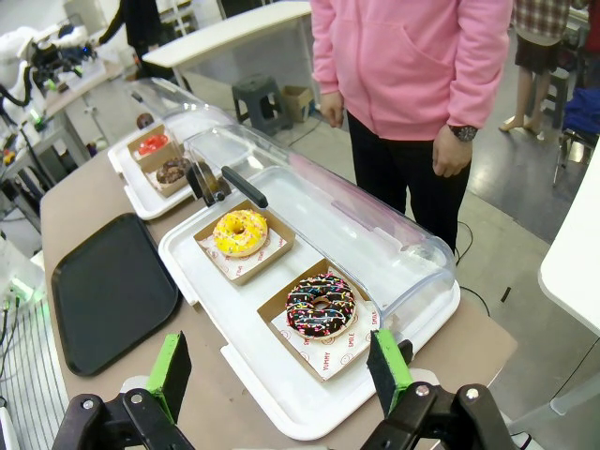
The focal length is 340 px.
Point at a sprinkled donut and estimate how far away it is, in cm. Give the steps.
Position in the image: (321, 307)
Edge pixels: (288, 323), (351, 289)
Apparent size = √((351 − 288)² + (323 − 289)²) = 72 px
Real size ≈ 9.7 cm
Distance = focal length × real size / apparent size = 340 × 9.7 / 72 = 45.8 cm
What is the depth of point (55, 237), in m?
0.745
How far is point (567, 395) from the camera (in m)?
0.573
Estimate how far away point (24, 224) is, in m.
1.926
